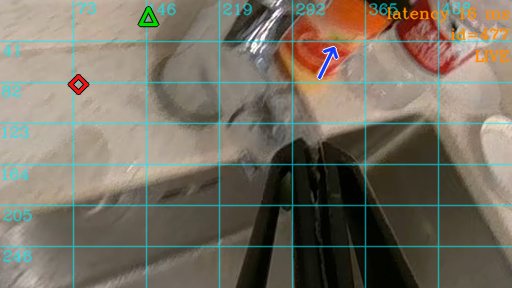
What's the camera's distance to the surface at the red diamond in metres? approx. 0.293m
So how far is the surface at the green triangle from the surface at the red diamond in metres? approx. 0.056m
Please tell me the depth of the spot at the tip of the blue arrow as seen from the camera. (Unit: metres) approx. 0.338m
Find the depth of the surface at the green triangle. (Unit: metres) approx. 0.304m
